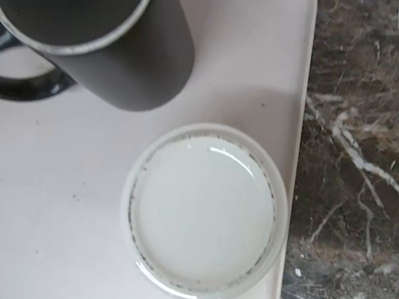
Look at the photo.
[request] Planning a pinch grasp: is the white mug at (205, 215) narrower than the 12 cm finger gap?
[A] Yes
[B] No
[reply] [A]
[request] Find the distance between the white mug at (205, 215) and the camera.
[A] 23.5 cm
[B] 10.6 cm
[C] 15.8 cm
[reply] [C]
